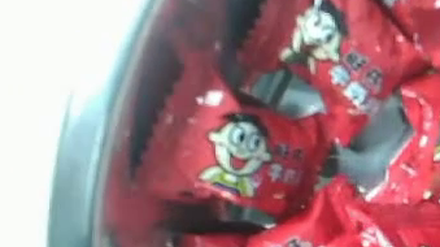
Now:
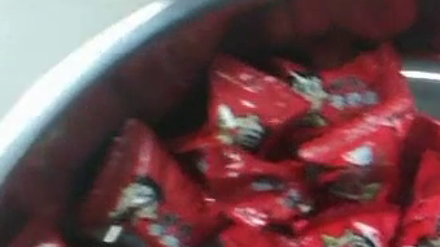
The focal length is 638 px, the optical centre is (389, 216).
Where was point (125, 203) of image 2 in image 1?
[300, 38]
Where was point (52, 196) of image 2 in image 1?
[216, 31]
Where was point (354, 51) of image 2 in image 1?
out of view
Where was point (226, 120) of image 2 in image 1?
out of view
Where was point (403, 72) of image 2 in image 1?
out of view
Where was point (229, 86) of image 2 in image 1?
out of view
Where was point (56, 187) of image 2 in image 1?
[220, 20]
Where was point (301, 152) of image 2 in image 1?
out of view
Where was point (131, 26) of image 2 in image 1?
out of view
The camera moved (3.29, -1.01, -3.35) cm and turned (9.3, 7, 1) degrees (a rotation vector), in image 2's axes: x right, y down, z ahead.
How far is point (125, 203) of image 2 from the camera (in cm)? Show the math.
Same point in image 1: (300, 38)
Lens distortion: small
Without the rotation = (300, 38) rotated by (-9.3, -7, -1) degrees = (221, 145)
Parallax in x = 221 - 125 = 96 px
Pixels from centre = 221 - 389 = -168 px
Depth = (focal length * move right - pixels from centre * move ahead) / parallax = (638 * 3.29 - (-168) * (-3.35)) / 96 = (2099.02 - 562.8) / 96 = 1536.22 / 96 = 16.0 cm
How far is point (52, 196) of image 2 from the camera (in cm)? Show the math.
Same point in image 1: (216, 31)
Lens distortion: small
Without the rotation = (216, 31) rotated by (-9.3, -7, -1) degrees = (134, 138)
Parallax in x = 134 - 52 = 82 px
Pixels from centre = 134 - 389 = -255 px
Depth = (focal length * move right - pixels from centre * move ahead) / parallax = (638 * 3.29 - (-255) * (-3.35)) / 82 = (2099.02 - 854.25) / 82 = 1244.77 / 82 = 15.2 cm
